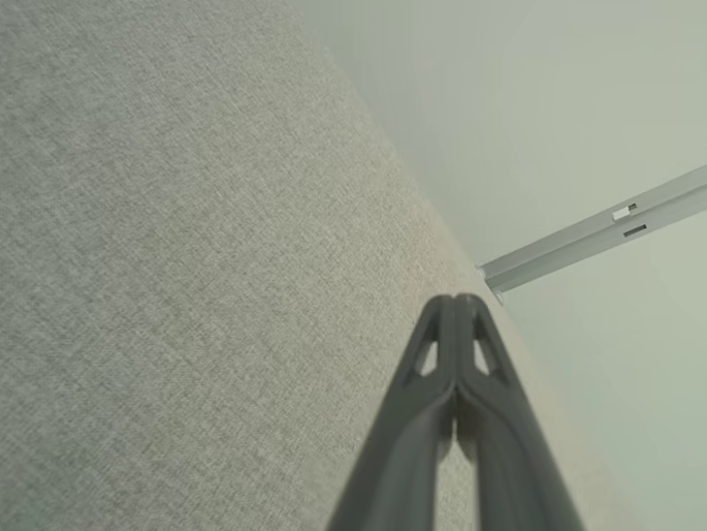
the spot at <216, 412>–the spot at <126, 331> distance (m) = 0.038
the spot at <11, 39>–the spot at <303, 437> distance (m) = 0.167
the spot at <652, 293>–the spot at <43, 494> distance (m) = 0.768
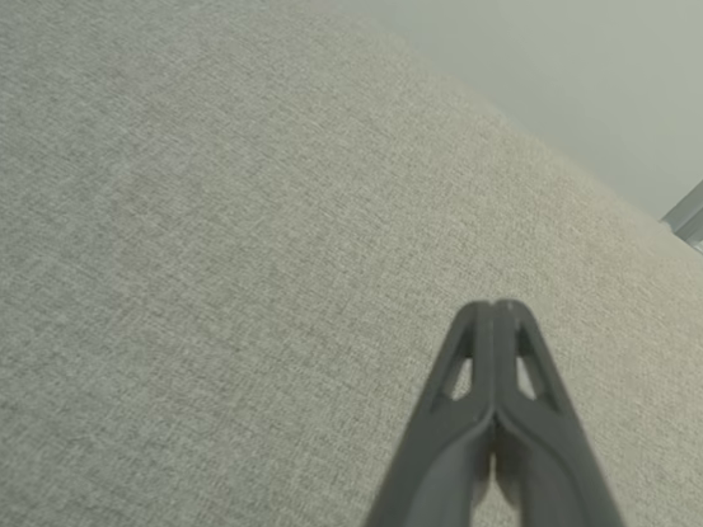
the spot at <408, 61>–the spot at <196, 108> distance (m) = 0.155
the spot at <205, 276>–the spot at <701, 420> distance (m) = 0.218
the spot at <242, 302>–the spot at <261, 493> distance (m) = 0.060
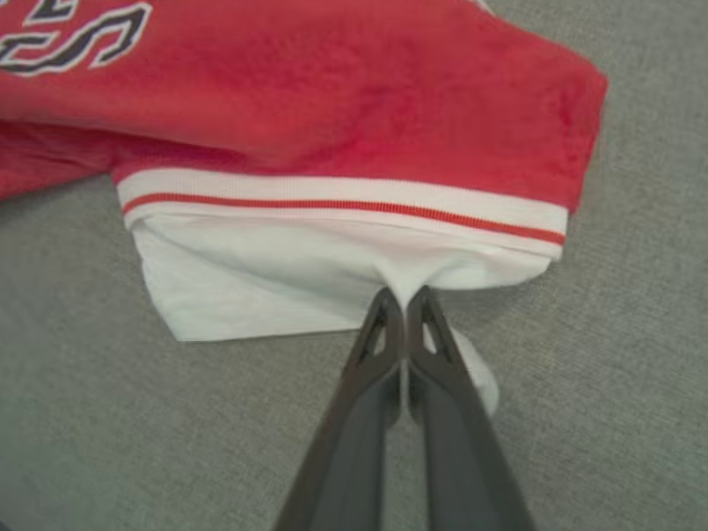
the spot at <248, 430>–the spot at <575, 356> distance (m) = 0.116
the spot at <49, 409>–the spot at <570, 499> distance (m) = 0.190
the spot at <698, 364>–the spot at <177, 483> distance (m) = 0.182
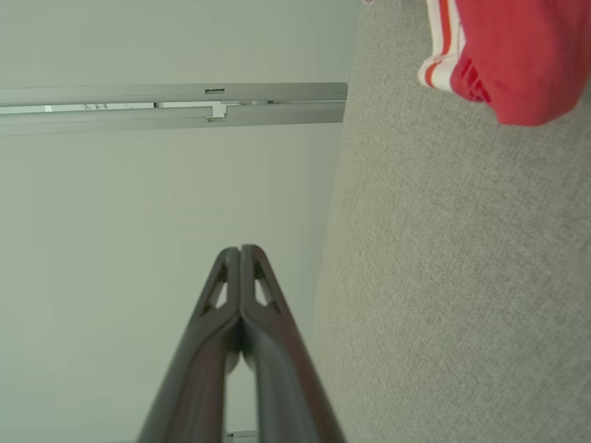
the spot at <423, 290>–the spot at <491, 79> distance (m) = 0.138
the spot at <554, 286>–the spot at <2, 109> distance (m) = 0.709
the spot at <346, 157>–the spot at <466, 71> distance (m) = 0.203
